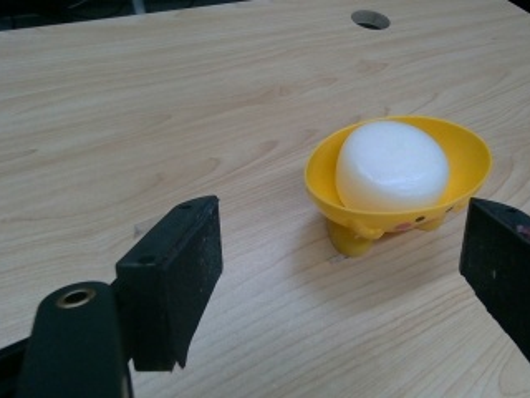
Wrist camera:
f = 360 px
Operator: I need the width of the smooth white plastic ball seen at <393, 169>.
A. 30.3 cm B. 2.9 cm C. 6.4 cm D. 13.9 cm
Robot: C
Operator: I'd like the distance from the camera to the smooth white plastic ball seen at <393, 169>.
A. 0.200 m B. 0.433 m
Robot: A
